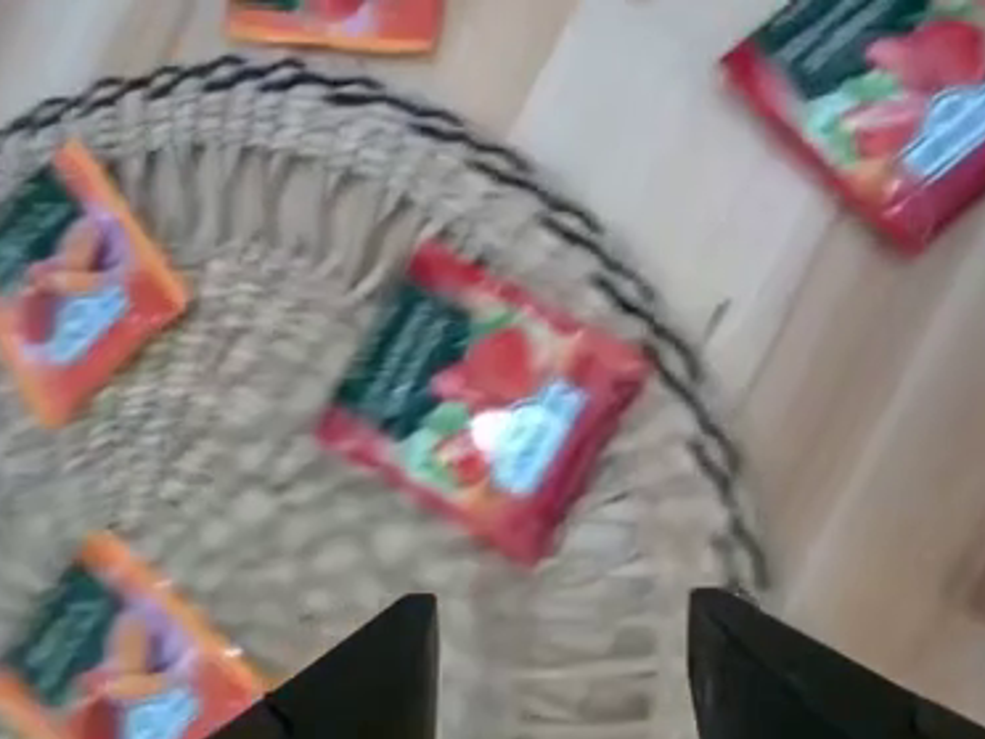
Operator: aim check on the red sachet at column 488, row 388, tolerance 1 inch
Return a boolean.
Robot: true
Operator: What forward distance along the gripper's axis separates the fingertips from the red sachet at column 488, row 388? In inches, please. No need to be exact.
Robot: The axial distance from the jaws to the red sachet at column 488, row 388 is 5 inches.
